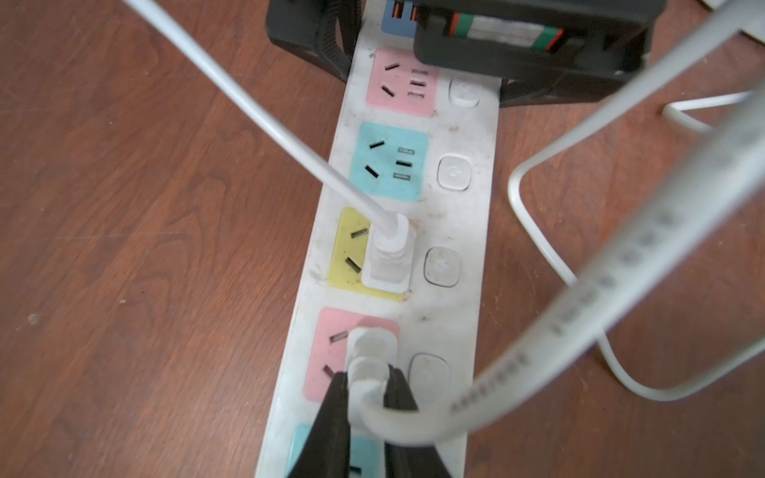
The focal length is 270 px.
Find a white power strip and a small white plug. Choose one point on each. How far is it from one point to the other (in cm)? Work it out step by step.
White power strip: at (436, 312), depth ≈ 10.9 cm
Small white plug: at (378, 341), depth ≈ 10.0 cm
Offset in the image plane ≈ 2.5 cm
Depth offset = 10.9 - 10.0 = 0.9 cm
Distance = sqrt(offset in the image plane^2 + depth offset^2) = sqrt(2.5^2 + 0.9^2) = 2.7 cm
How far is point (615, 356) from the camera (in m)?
0.136
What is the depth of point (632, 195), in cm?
15.5
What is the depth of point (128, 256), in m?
0.144
